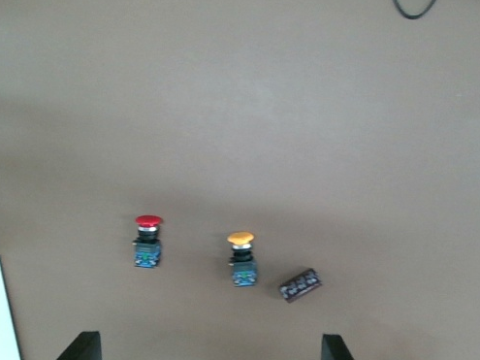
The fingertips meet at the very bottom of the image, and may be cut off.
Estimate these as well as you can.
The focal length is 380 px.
(1) What direction, left or right, puts the gripper in line with the button at column 148, row 243?
Solution: Left
(2) From the tips of the fingers, how far forward along the approach axis is the button at column 148, row 243?
Solution: 420 mm
